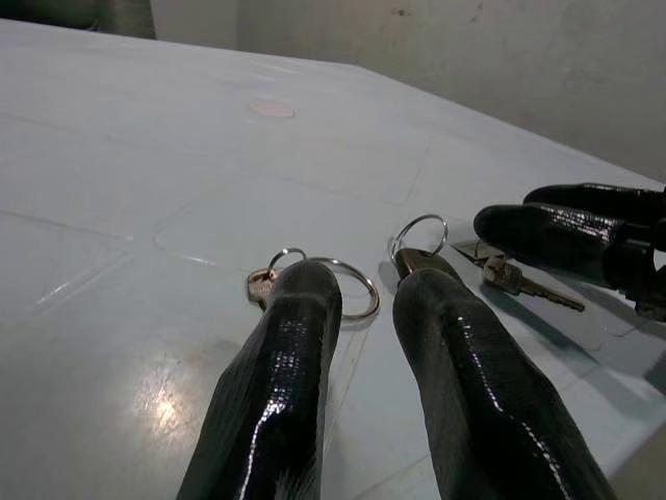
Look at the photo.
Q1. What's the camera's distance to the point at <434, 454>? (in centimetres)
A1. 7.8 centimetres

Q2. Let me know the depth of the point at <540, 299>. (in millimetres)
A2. 211 millimetres

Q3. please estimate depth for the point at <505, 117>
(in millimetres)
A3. 845 millimetres

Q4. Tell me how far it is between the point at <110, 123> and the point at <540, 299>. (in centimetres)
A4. 30.5 centimetres

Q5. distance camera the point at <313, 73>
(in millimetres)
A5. 721 millimetres

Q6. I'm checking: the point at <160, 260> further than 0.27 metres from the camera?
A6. nope

